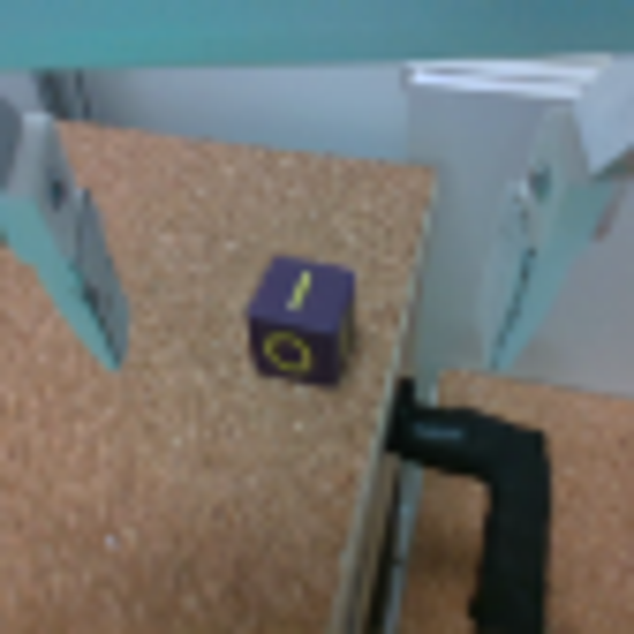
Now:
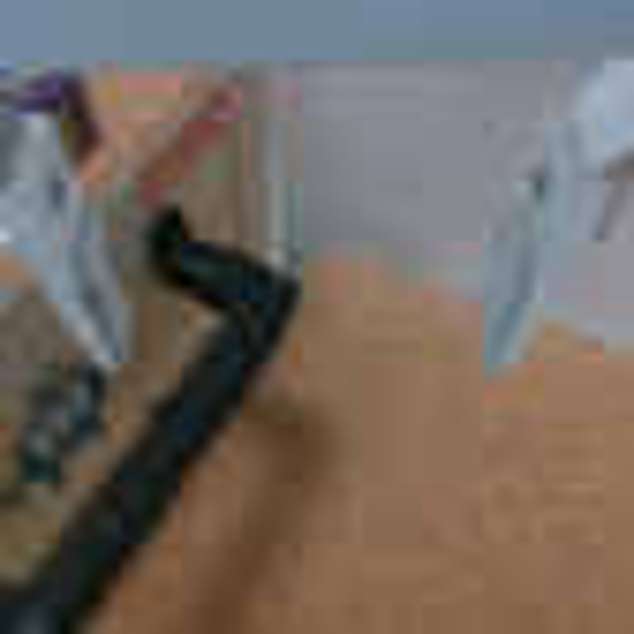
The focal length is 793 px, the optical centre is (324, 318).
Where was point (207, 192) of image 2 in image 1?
[409, 351]
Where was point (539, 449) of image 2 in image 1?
out of view
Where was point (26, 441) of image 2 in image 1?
out of view
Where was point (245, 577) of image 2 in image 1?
out of view
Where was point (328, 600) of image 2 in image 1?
out of view
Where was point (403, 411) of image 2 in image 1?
[593, 526]
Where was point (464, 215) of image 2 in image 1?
[607, 315]
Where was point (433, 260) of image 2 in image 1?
[570, 361]
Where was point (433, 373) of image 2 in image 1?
[606, 479]
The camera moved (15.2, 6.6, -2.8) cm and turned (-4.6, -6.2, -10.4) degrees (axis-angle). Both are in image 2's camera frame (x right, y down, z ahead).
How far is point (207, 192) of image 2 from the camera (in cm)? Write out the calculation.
Match in image 1: (409, 351)
Lens distortion: small
Corrected for the turn = (409, 351) rotated by (4.6, 6.2, 10.4) degrees = (495, 311)
Shift in x = 495 - 207 = 288 px
Pixels from centre = 495 - 324 = 171 px
Depth = (focal length × move right - pixels from centre × move ahead) / shift = (793 × 15.2 - 171 × (-2.8)) / 288 = (12053.6 - (-478.8)) / 288 = 12532.4 / 288 = 43.5 cm
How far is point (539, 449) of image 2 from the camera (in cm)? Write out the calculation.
Match in image 1: out of view, so can't triangulate
Depth ≈ 51.7 cm
